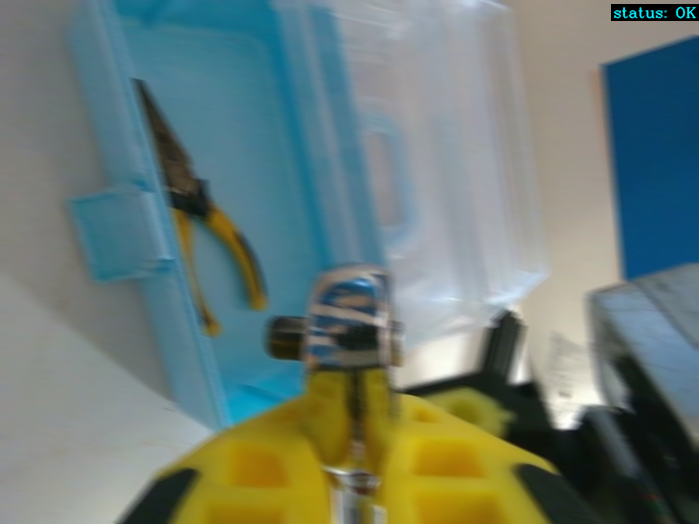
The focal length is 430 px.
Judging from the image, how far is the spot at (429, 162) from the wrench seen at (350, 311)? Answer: 0.425 meters
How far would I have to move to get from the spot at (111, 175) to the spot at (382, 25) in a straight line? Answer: 0.322 meters
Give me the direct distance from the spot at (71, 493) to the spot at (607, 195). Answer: 0.671 meters
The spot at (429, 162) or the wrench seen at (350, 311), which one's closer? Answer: the wrench seen at (350, 311)
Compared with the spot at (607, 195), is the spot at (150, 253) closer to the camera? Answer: yes
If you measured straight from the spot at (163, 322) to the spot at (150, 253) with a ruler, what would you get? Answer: 0.051 meters
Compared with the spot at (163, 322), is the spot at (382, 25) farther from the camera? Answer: yes
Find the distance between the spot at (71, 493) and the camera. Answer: 0.229 meters
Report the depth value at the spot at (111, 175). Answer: 0.239 meters
